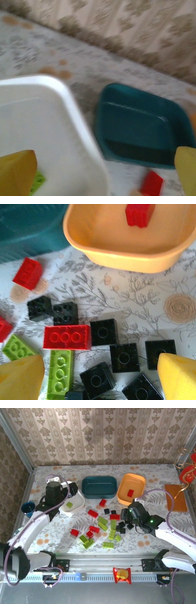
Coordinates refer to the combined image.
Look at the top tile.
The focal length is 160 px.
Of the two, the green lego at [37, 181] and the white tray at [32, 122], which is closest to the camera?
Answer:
The green lego
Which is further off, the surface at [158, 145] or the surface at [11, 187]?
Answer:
The surface at [158, 145]
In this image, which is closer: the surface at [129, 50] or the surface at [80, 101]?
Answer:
The surface at [80, 101]
